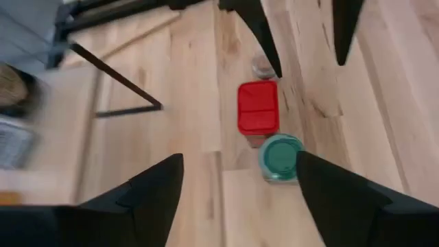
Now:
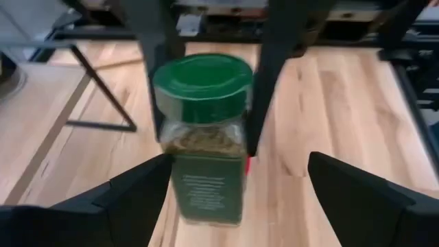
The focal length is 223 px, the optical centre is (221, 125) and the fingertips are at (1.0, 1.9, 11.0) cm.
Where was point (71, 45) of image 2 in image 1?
[75, 46]
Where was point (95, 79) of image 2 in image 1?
[106, 71]
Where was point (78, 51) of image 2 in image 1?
[82, 49]
